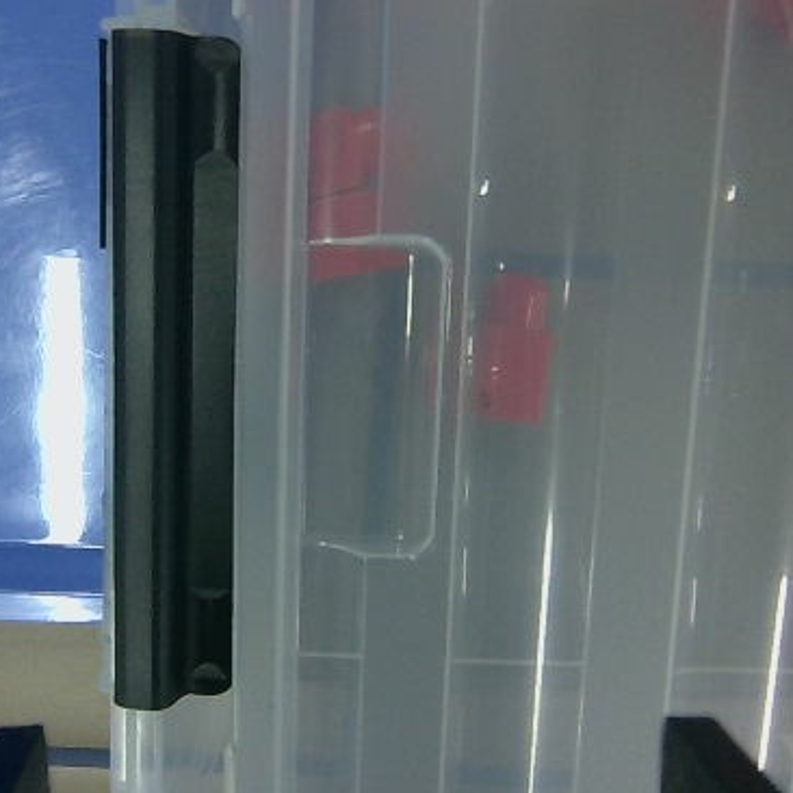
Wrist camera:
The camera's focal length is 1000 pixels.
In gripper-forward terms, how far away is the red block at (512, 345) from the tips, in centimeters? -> 26.0
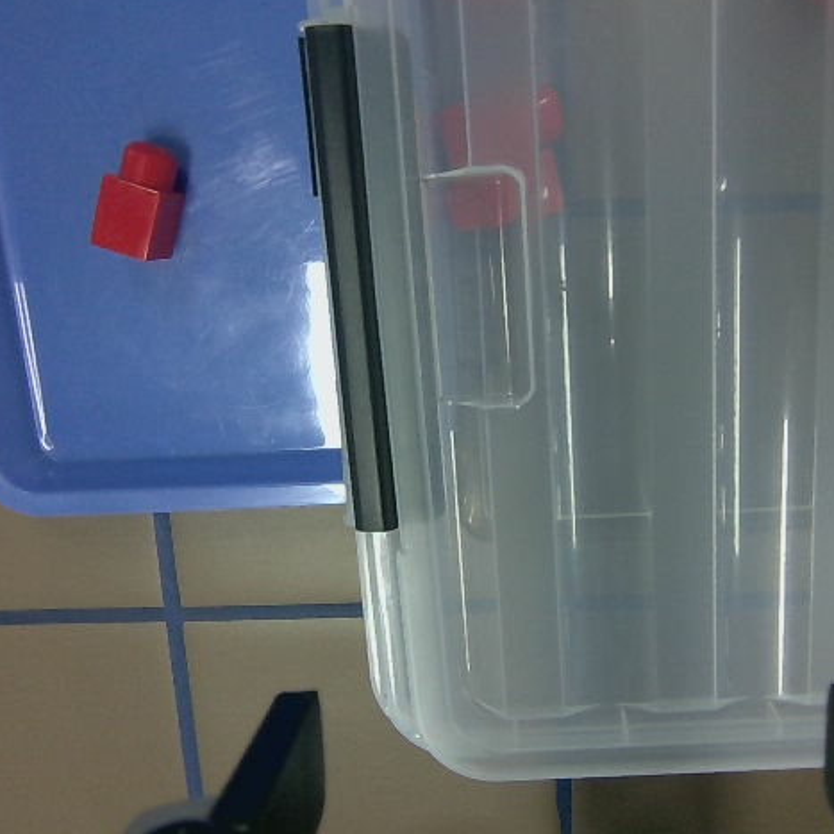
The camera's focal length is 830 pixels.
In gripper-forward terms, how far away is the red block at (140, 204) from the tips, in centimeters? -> 26.4
